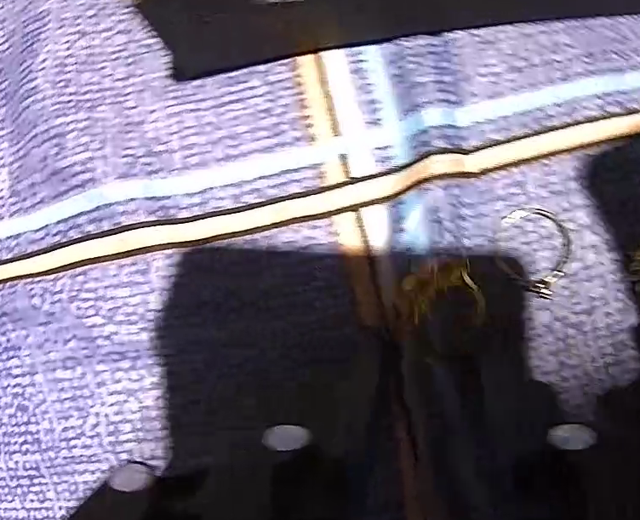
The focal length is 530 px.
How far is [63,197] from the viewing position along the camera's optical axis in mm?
141

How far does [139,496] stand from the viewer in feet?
0.253

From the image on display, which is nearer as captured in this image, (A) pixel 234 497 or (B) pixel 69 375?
(A) pixel 234 497

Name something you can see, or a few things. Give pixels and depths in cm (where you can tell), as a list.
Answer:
- black tray (434, 8): 12.4 cm
- thin silver ring (540, 250)

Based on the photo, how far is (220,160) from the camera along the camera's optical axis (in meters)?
0.138

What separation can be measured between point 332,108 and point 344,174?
0.063ft

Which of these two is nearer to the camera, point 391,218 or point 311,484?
point 311,484

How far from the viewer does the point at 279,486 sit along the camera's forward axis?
82 millimetres

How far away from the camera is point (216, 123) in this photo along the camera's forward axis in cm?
14.1

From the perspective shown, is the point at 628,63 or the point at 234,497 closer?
the point at 234,497

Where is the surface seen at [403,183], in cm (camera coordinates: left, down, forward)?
(-2.1, -1.9, 13.1)

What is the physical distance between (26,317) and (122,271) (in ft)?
0.121

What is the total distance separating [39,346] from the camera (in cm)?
13.5

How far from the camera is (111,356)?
0.132 m

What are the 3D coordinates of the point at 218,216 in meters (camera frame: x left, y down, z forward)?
(0.027, -0.011, 0.135)

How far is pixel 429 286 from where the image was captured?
126mm

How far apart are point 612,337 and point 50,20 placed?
19.8 centimetres

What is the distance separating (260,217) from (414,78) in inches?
2.21
